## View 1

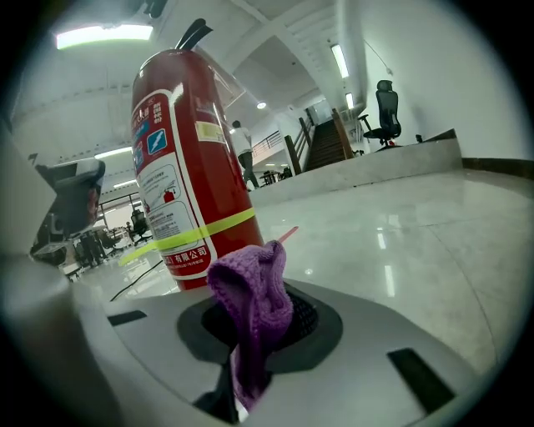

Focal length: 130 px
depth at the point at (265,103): 5.7 meters
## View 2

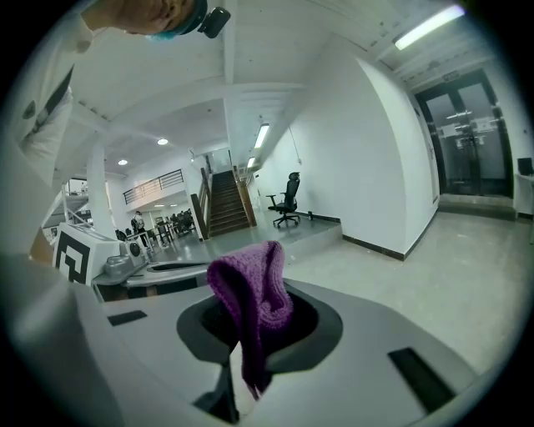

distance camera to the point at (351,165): 1.4 meters
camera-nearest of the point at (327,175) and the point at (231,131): the point at (327,175)
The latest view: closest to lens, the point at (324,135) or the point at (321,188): the point at (324,135)
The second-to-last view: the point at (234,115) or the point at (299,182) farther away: the point at (234,115)
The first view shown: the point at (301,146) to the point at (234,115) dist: 5.1 meters
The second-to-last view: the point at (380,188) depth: 0.7 meters
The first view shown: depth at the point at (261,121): 7.2 meters
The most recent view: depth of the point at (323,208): 2.3 meters
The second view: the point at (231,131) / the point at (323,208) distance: 2.8 meters
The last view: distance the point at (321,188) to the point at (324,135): 0.9 meters
